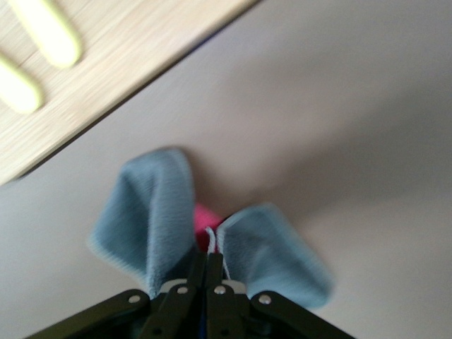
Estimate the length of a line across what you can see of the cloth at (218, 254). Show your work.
True size: about 18.8 cm
Edges: (112, 192), (306, 307)
Size in pixels = sqrt((306 - 112)^2 + (307 - 192)^2) = 226 px
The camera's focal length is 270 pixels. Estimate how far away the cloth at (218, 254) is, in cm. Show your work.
Distance from the camera = focal length * true size / size in pixels = 270 * 18.8 / 226 = 22.5 cm
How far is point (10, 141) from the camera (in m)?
0.212
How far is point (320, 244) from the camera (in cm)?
22.6
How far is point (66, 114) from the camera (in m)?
0.198
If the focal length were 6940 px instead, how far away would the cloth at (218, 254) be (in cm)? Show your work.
Distance from the camera = focal length * true size / size in pixels = 6940 * 18.8 / 226 = 577.3 cm
